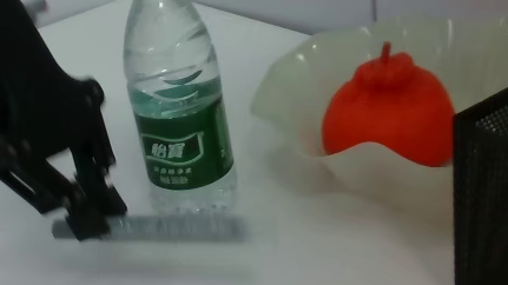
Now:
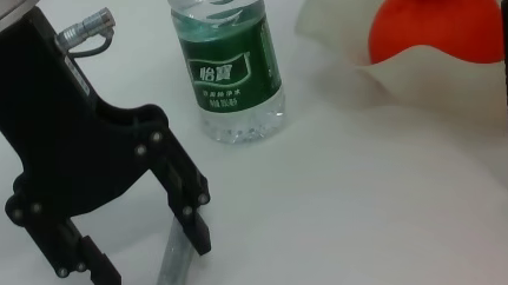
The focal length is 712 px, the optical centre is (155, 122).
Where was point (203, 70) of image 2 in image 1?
[155, 146]
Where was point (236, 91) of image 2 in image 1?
[187, 169]
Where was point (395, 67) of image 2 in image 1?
[346, 161]
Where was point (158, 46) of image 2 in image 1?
[115, 106]
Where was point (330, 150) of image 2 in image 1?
[278, 237]
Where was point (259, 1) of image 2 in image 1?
[216, 79]
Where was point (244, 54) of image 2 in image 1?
[198, 134]
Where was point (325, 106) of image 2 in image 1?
[276, 188]
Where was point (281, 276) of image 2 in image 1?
out of view
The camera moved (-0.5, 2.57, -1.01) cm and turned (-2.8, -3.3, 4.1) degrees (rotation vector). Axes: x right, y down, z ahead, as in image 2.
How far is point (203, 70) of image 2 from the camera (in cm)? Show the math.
Match in image 1: (155, 146)
Lens distortion: small
With the camera's turn undone = (155, 146) rotated by (2.8, 3.3, -4.1) degrees = (196, 110)
Shift in y = 110 - 70 = 40 px
Pixels from centre = 110 - 122 = -12 px
Depth = (focal length × move down - pixels from centre × move ahead) / shift = (712 × 2.57 - (-12) × (-1.01)) / 40 = (1829.84 - 12.12) / 40 = 1817.72 / 40 = 45.4 cm
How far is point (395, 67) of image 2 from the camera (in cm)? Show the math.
Match in image 1: (346, 161)
Lens distortion: small
With the camera's turn undone = (346, 161) rotated by (2.8, 3.3, -4.1) degrees = (392, 111)
Shift in y = 111 - 67 = 44 px
Pixels from centre = 111 - 122 = -11 px
Depth = (focal length × move down - pixels from centre × move ahead) / shift = (712 × 2.57 - (-11) × (-1.01)) / 44 = (1829.84 - 11.11) / 44 = 1818.73 / 44 = 41.3 cm
